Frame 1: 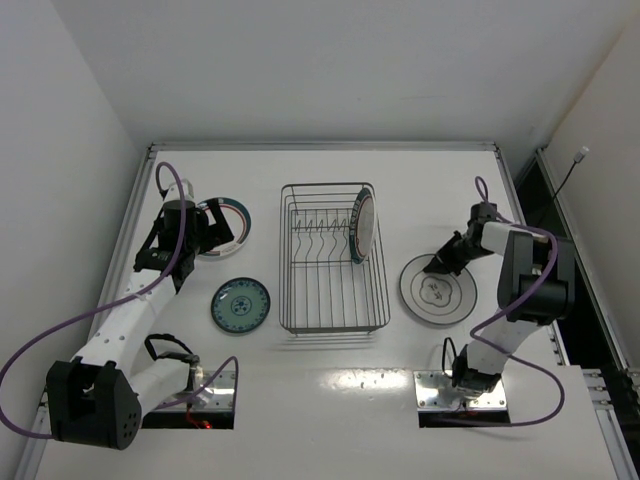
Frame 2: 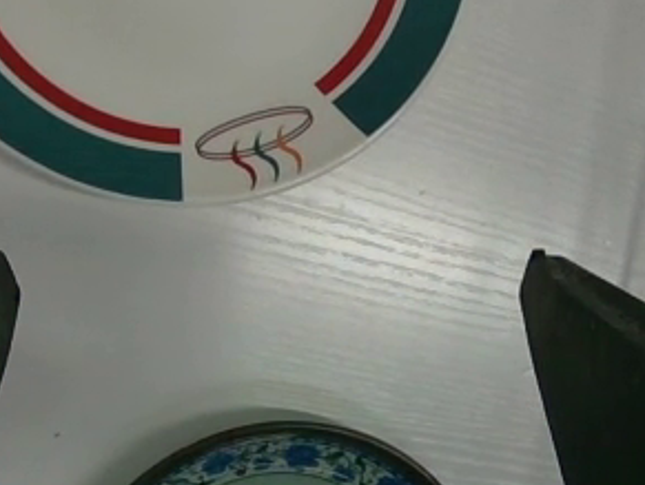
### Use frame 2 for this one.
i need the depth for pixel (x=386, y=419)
31.5 cm

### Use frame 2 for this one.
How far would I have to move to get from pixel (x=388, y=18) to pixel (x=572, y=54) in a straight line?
7.6 cm

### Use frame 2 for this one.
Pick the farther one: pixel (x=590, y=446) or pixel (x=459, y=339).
pixel (x=459, y=339)

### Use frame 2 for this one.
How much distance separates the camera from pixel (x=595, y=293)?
12.3 cm

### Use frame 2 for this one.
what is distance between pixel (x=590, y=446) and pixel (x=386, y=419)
19.7 cm

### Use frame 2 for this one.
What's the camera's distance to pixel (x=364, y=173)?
31.0 cm

